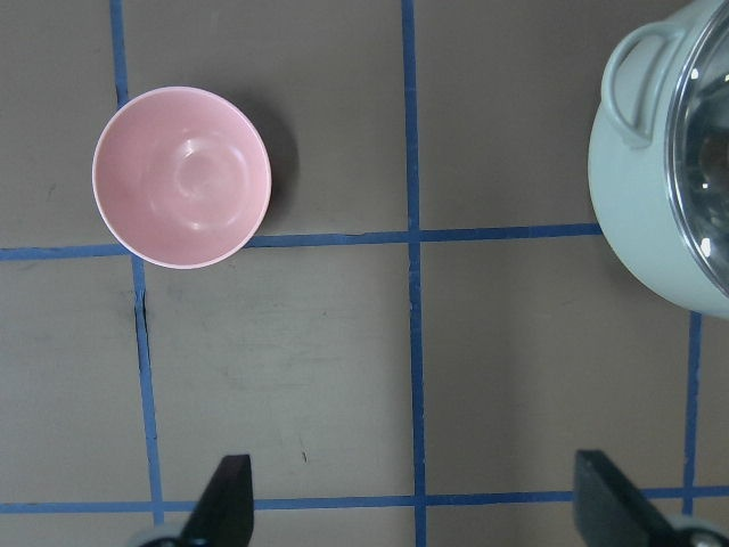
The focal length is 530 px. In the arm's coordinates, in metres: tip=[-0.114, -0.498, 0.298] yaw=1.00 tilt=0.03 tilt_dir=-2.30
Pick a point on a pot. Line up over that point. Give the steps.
Pot: at (658, 141)
Where the gripper would land: (393, 307)
Offset right in the image ≈ 0.155 m
Offset up in the image ≈ 0.119 m
Image right, in the arm's axes = (cos(yaw), sin(yaw)) = (cos(1.00), sin(1.00)) = (0.540, 0.841)
Image up, in the arm's axes = (-sin(yaw), cos(yaw)) = (-0.841, 0.540)
Move = offset right * image right + offset up * image up = 0.155 * (0.540, 0.841) + 0.119 * (-0.841, 0.540) = (-0.016, 0.195) m
Target = tip + move = (-0.114, -0.498) + (-0.016, 0.195) = (-0.130, -0.303) m
Length of the move = sqrt((-0.016)^2 + 0.195^2) = 0.196 m
Lined up to begin with (within 0.02 m)? 0.196 >= 0.02, so no
